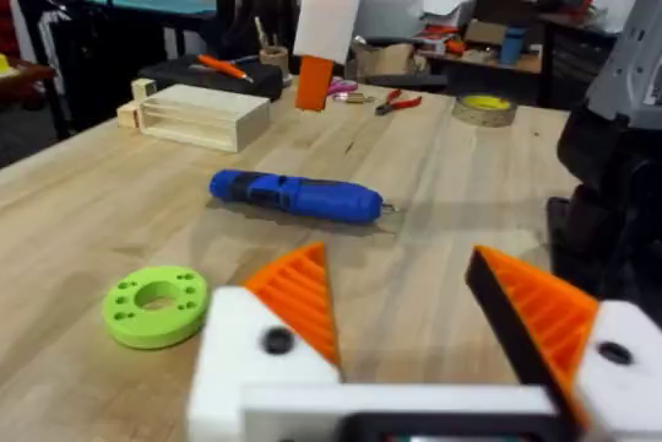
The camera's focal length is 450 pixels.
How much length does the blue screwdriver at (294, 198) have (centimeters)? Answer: 21 cm
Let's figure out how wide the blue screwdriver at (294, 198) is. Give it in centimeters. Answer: 5 cm
